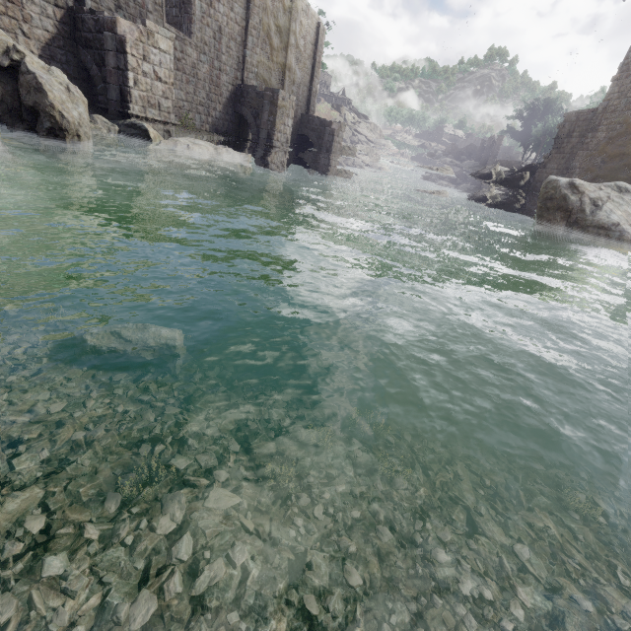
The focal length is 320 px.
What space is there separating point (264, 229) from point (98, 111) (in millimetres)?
10016

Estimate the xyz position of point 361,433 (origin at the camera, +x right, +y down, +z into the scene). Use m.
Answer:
(0.52, 1.33, 3.56)

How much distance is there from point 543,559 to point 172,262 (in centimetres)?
647

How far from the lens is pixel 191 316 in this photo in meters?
4.71

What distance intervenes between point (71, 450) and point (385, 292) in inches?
253

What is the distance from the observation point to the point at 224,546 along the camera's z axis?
231cm

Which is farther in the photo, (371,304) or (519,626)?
(371,304)

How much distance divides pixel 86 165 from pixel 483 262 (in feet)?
42.2

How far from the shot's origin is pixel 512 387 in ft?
16.7

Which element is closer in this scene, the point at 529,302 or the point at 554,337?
the point at 554,337

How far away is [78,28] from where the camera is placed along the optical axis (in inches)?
463

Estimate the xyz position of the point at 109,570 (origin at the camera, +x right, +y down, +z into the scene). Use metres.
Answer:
(-1.33, 1.65, 2.04)

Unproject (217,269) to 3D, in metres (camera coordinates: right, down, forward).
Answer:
(-1.95, -0.91, 6.26)

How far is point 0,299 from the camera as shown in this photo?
3.90 meters

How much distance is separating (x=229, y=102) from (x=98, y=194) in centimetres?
1656

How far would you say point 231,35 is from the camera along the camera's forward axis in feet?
60.4

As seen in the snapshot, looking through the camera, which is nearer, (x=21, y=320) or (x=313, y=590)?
(x=313, y=590)

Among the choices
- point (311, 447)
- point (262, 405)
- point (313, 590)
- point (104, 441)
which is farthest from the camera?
point (262, 405)

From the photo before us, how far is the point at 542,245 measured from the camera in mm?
11391

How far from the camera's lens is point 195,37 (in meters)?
16.5

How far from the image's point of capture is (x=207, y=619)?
6.44 ft

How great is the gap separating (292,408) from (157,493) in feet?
5.00

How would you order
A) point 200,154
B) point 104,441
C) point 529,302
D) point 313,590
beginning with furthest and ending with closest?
point 200,154 → point 529,302 → point 104,441 → point 313,590
